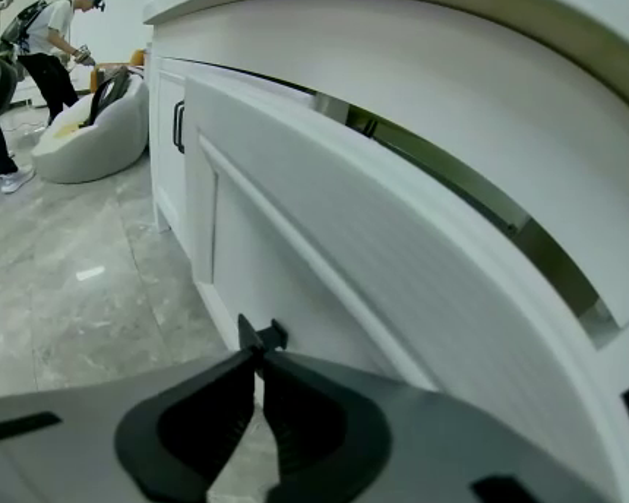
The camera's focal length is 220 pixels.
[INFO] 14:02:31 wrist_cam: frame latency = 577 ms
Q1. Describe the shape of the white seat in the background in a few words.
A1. Rounded and low, with a raised back

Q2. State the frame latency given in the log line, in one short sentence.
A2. The frame latency is 577 ms.

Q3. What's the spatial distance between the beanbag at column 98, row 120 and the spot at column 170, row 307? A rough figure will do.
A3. About 1079 mm.

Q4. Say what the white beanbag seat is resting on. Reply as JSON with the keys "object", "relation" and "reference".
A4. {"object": "white beanbag seat", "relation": "on", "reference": "floor"}

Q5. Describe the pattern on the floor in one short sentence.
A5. The floor has a grey, marble-like pattern with lighter veins.

